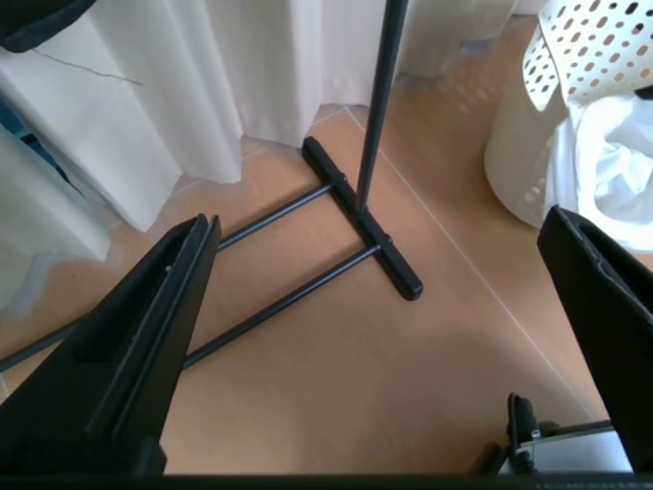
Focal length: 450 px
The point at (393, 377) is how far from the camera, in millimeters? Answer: about 800 millimeters
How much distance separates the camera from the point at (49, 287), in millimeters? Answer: about 858 millimeters
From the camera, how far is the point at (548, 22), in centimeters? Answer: about 76.8 centimeters
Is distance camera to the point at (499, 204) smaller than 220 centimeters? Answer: yes
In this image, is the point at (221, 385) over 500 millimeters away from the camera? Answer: yes
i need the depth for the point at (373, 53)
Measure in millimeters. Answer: about 857 millimeters
